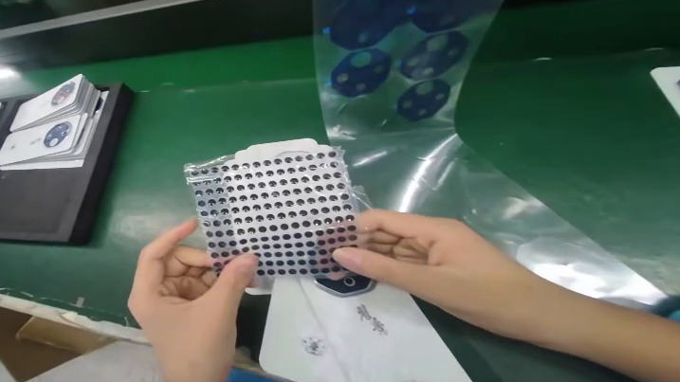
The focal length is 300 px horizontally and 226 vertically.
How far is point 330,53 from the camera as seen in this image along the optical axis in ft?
0.737

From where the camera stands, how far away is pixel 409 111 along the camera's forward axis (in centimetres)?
31.1

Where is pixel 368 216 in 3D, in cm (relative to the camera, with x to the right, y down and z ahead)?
(1.6, 2.2, 24.8)

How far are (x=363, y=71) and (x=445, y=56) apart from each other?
2.56 inches

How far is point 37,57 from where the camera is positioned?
700 mm

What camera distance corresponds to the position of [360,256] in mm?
245

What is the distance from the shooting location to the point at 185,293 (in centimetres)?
23.6

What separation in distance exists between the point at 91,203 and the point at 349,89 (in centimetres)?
32.0

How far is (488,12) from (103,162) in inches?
15.76

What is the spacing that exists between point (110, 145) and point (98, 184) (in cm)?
7.3

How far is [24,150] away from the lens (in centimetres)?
29.2

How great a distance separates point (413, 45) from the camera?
25.0cm

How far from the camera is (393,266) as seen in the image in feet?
0.786

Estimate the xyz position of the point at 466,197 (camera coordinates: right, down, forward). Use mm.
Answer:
(98, 3, 339)

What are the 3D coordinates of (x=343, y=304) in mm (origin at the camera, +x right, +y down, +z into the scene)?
(-3, 116, 288)

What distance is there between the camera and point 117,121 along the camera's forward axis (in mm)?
328

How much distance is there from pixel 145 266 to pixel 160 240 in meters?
0.026
